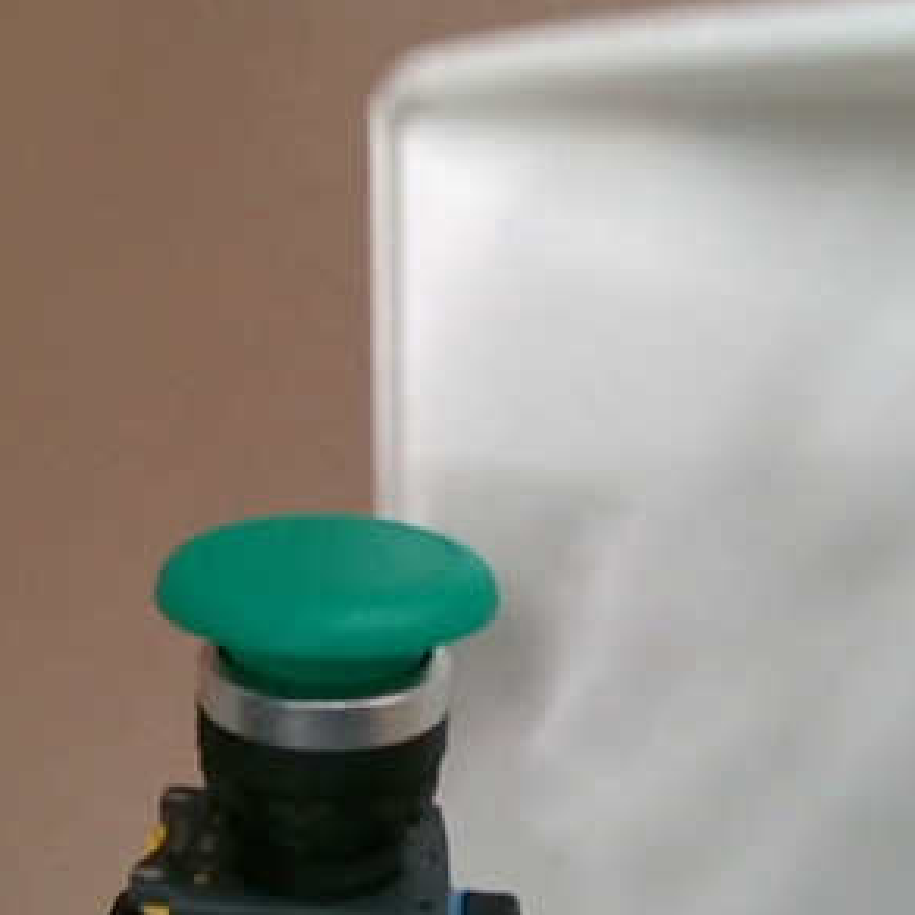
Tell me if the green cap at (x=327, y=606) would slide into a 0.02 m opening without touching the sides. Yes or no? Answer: no
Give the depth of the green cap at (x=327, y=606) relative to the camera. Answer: About 5.3 in.
